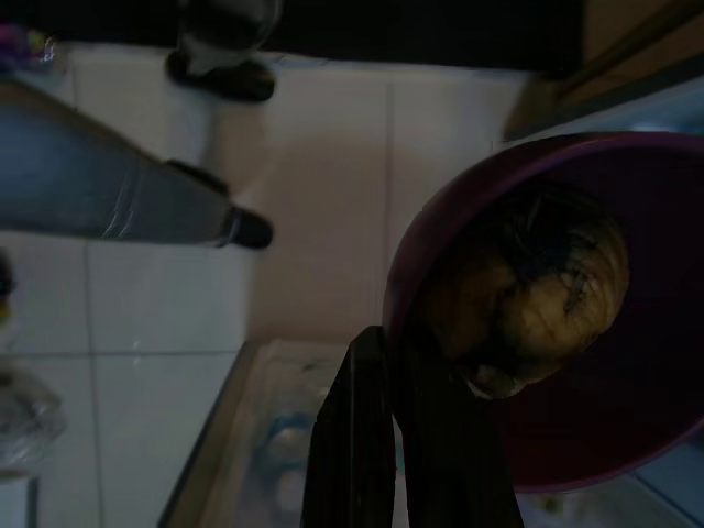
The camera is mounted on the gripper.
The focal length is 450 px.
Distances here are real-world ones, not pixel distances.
The spot at pixel (438, 300) and the spot at pixel (530, 442) are 2.0 inches apart.
The spot at pixel (440, 332) and the spot at pixel (556, 249) are 1.3 inches apart.
The spot at pixel (22, 453) and the spot at pixel (541, 446) are 39.2 inches apart.
Seen from the camera, the spot at pixel (22, 453) lies at a depth of 31.8 inches.
The camera is separated from the spot at pixel (438, 300) by 4.4 inches.
The spot at pixel (541, 446) lies at roughly 4.8 inches from the camera.
Seen from the camera, the spot at pixel (669, 329) lies at a depth of 4.8 inches.
